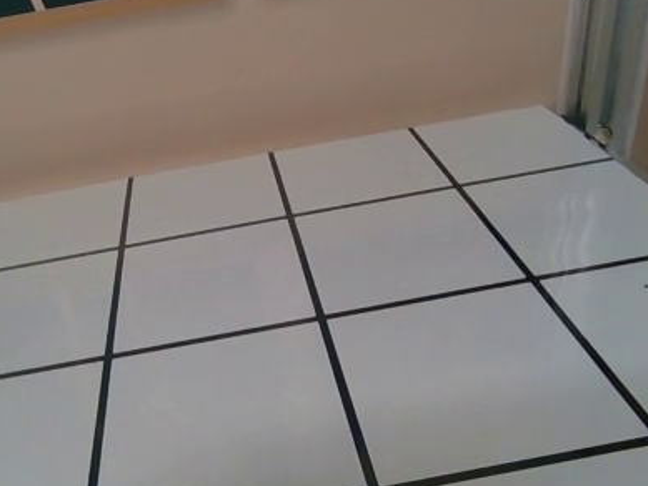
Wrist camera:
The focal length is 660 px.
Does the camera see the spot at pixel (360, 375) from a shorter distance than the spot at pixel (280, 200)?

yes

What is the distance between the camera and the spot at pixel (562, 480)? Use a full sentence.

In this image, the depth of the spot at pixel (562, 480) is roughly 0.219 meters.

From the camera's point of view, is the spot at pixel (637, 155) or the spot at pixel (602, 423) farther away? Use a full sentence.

Ranking the spot at pixel (602, 423) and the spot at pixel (637, 155) by depth, the farther comes out as the spot at pixel (637, 155).

